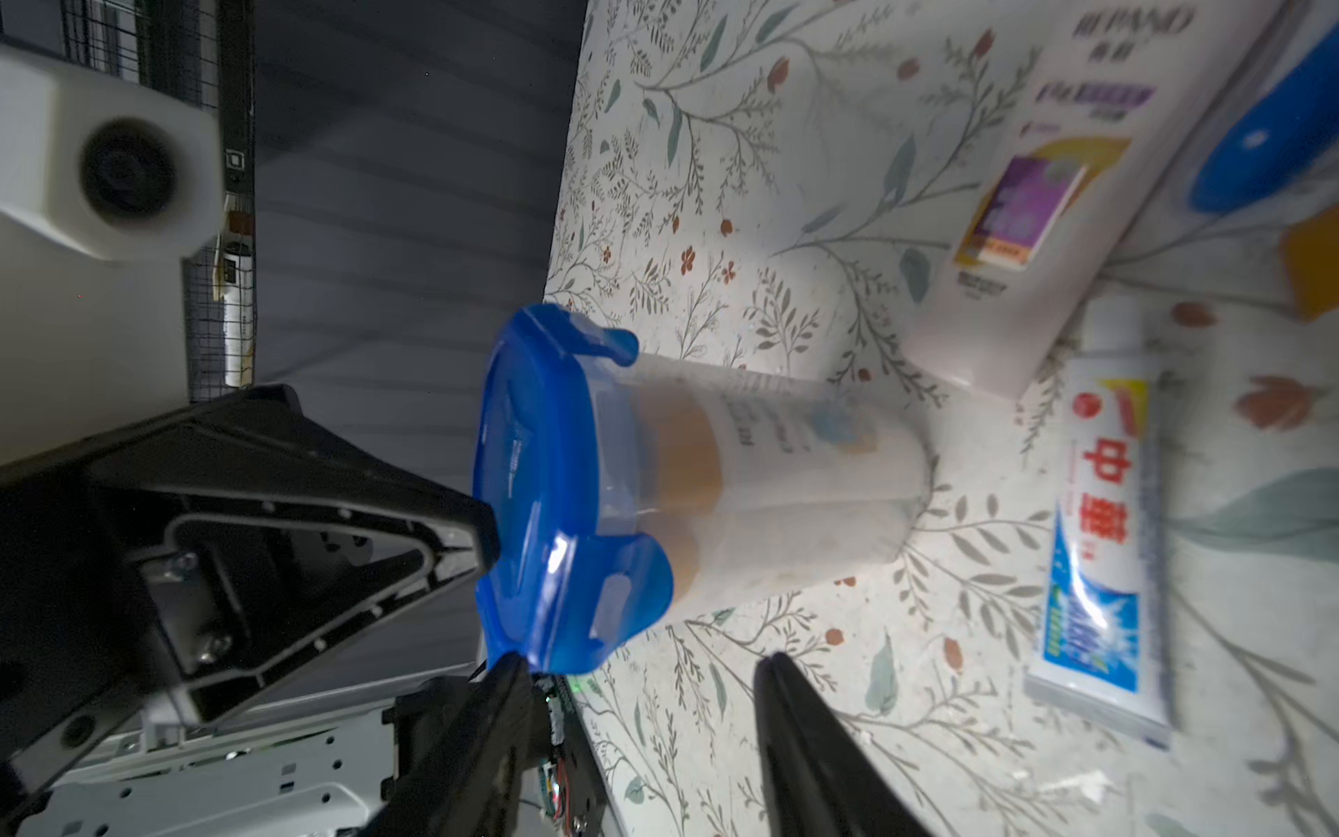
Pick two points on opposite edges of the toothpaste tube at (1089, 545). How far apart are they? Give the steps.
Actual span ~ 9.2 cm
Edges: (1081, 356), (1098, 722)
Span in the image = sqrt((1098 - 1081)**2 + (722 - 356)**2) = 366 px
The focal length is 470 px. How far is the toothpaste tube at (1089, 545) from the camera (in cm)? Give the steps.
Distance from the camera = focal length * actual span / span in the image = 470 * 9.2 / 366 = 11.8 cm
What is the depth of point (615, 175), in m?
0.414
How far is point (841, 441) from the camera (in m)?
0.148
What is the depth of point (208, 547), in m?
0.105
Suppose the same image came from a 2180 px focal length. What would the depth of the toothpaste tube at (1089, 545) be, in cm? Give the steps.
Distance from the camera = focal length * actual span / span in the image = 2180 * 9.2 / 366 = 54.8 cm
